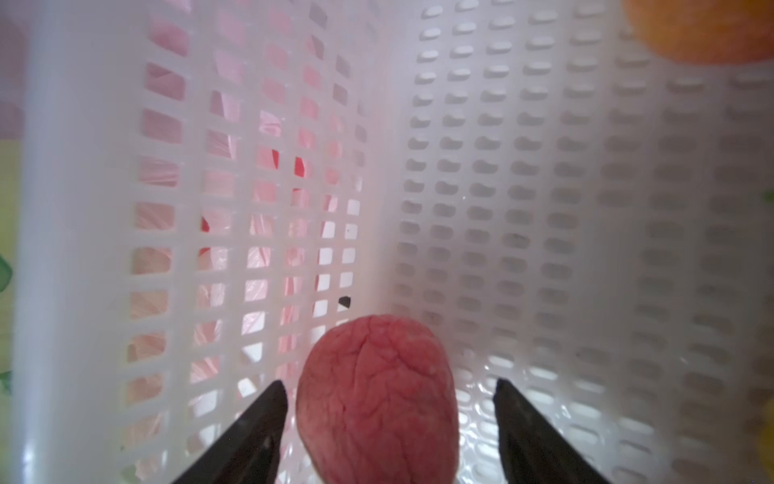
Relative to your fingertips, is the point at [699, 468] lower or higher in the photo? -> Lower.
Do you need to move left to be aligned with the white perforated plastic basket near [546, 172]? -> No.
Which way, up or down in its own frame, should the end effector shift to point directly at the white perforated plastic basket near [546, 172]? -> Up.
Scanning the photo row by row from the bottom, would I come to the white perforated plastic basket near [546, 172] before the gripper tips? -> No.
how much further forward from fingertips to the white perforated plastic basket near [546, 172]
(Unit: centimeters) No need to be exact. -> 5 centimeters.
